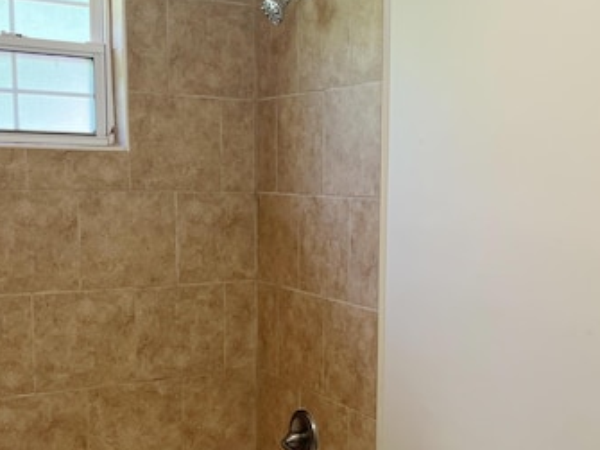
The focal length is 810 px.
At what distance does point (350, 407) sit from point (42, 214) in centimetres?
116

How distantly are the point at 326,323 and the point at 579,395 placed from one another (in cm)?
104

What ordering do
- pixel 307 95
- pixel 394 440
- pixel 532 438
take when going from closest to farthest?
1. pixel 532 438
2. pixel 394 440
3. pixel 307 95

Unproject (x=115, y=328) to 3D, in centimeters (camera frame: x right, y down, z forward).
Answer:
(-62, 36, 277)

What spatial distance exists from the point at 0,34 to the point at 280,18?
2.90 feet

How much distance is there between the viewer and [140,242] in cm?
279

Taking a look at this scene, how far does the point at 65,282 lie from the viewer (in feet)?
8.82

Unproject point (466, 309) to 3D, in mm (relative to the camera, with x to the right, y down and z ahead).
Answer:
(403, 203, 1914)

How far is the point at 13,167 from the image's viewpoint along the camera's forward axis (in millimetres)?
2603

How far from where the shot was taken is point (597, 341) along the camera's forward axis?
156cm

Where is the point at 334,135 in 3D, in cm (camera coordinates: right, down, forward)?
(11, -27, 246)

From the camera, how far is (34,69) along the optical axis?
8.99 ft

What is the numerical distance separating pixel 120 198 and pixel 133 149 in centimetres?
17

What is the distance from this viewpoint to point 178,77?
282cm

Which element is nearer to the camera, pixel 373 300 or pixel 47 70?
pixel 373 300

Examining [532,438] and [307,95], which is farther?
[307,95]

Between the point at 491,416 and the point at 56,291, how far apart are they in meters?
1.52

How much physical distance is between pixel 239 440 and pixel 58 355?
2.44 feet

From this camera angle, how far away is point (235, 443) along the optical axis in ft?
9.83

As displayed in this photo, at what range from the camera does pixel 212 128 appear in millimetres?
2879

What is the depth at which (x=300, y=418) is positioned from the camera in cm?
265

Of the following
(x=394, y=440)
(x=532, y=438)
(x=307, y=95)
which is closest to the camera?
(x=532, y=438)

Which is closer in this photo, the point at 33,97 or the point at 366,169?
the point at 366,169
